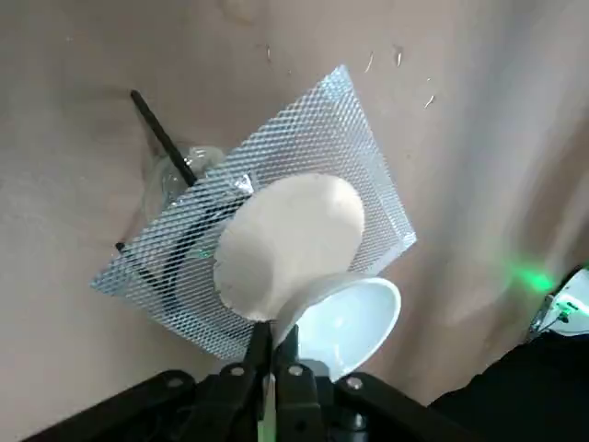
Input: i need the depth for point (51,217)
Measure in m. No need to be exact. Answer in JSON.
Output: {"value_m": 0.23}
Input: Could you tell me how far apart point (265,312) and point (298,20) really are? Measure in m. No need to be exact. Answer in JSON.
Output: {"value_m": 0.21}
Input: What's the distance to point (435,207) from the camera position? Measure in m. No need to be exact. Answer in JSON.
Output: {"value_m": 0.46}
